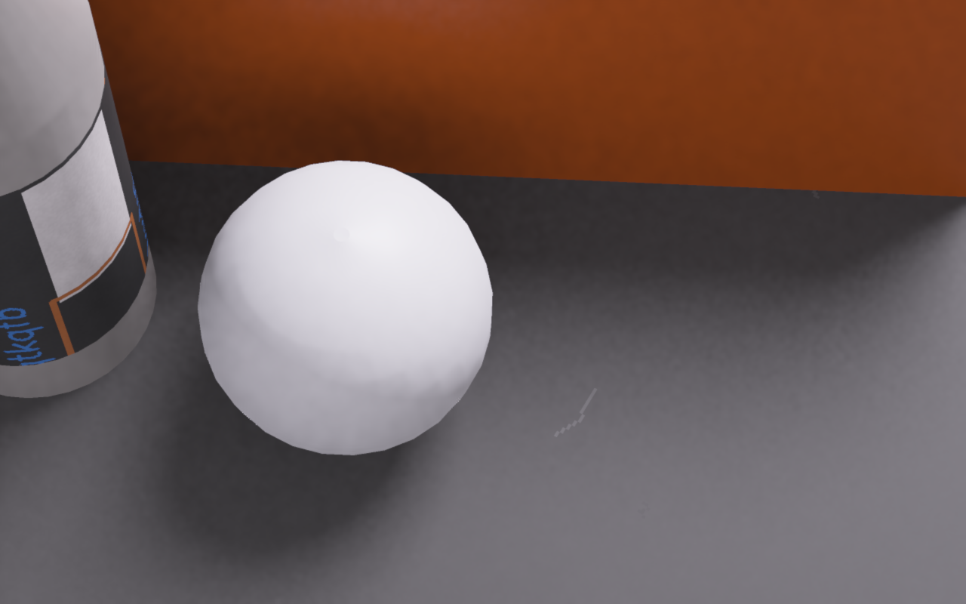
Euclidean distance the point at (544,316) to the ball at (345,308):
7.2 cm
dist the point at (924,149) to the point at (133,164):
17.1 cm
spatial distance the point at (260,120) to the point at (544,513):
10.2 cm
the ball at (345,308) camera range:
33.2 cm
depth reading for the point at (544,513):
37.2 cm
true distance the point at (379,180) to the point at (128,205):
4.9 cm
